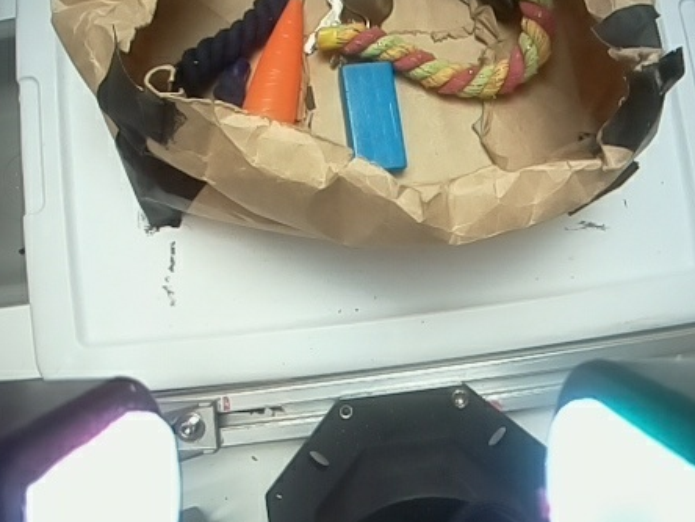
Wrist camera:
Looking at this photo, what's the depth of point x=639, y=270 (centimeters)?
Approximately 29.0 centimeters.
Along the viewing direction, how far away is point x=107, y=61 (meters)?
Approximately 0.195 meters.
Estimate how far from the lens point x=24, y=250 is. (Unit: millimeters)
Approximately 296 millimeters.
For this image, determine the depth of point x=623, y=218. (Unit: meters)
Approximately 0.291 meters.
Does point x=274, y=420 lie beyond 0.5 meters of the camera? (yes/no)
No.
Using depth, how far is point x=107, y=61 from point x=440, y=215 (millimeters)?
Approximately 143 millimeters.
